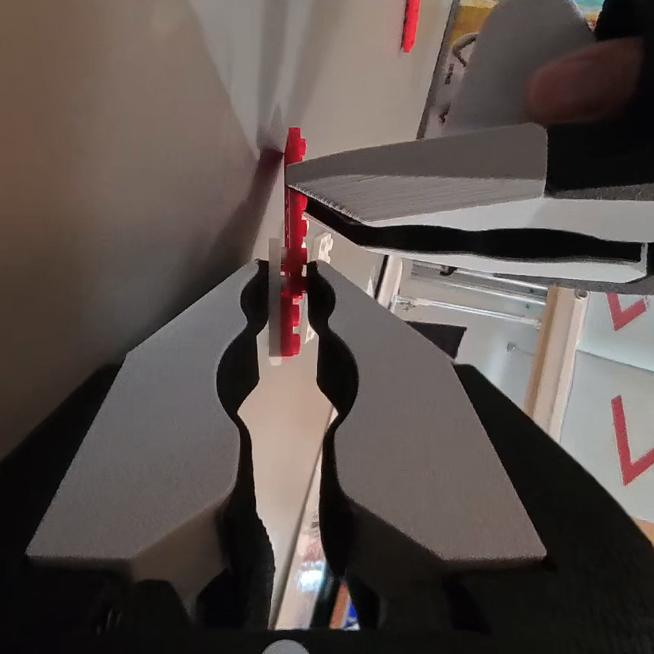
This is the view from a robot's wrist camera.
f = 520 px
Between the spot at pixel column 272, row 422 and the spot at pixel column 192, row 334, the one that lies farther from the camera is the spot at pixel column 272, row 422.
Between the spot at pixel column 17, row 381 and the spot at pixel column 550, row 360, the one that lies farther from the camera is the spot at pixel column 550, row 360.
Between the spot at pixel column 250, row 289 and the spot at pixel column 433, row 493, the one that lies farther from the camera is the spot at pixel column 250, row 289.
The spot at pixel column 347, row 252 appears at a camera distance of 29.8 centimetres.
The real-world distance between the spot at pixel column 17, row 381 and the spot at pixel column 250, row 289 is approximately 5.5 centimetres.
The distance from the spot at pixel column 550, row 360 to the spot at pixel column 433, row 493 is 43.3 centimetres.
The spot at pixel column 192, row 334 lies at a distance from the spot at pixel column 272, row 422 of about 12.6 centimetres.
